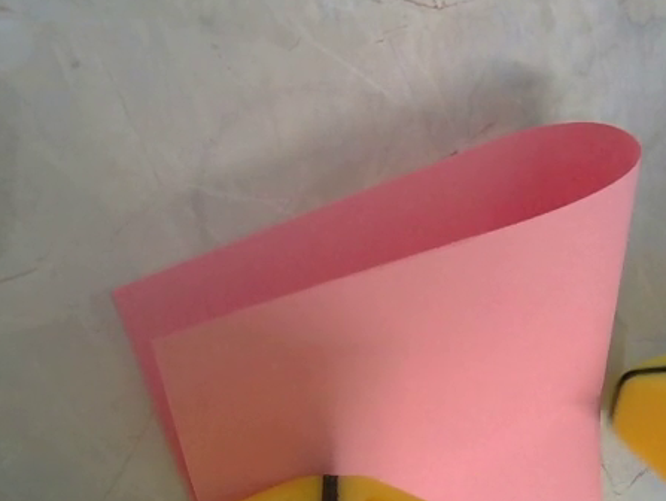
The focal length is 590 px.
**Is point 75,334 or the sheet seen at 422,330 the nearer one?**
Point 75,334

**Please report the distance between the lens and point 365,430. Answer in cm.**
9.3 centimeters

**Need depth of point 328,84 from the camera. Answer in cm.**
8.5 centimeters

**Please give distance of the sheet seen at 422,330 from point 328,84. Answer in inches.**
1.6 inches

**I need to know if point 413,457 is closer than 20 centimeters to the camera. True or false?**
True

